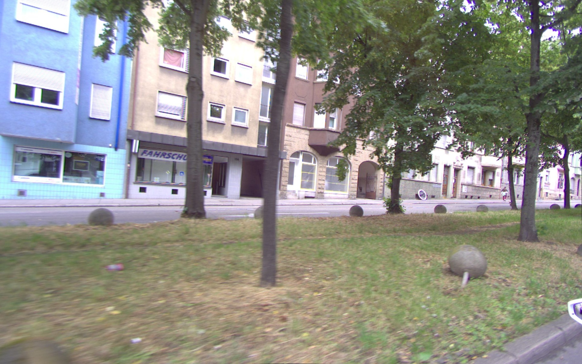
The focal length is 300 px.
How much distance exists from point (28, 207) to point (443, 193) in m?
31.2

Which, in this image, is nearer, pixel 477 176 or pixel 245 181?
pixel 245 181

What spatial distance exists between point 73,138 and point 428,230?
1590 centimetres

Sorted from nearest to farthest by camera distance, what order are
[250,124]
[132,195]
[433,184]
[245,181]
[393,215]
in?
1. [393,215]
2. [132,195]
3. [250,124]
4. [245,181]
5. [433,184]

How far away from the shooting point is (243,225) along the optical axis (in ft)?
22.0

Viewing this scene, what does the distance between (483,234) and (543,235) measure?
1677 mm

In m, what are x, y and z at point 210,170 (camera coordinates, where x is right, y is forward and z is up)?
(-5.48, 19.67, 0.89)

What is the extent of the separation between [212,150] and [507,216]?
14755 mm

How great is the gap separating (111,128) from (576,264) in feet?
58.3

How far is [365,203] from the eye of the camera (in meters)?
19.5

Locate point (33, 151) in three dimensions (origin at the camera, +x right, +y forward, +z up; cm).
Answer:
(-1214, 1396, 147)

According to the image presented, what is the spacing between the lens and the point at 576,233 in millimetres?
8017

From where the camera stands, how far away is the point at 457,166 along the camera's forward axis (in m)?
30.6

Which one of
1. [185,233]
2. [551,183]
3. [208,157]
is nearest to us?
[185,233]

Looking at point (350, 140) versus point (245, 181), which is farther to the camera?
point (245, 181)

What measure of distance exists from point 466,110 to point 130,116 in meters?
15.3

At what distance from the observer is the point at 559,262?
5144 millimetres

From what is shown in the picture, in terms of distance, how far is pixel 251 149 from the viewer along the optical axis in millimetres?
18232

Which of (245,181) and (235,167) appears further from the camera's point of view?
(245,181)

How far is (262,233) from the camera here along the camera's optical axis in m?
6.08

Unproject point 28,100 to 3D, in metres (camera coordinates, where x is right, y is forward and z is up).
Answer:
(-11.36, 12.79, 3.44)

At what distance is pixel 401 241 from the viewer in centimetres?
601

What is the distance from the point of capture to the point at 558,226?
30.1ft
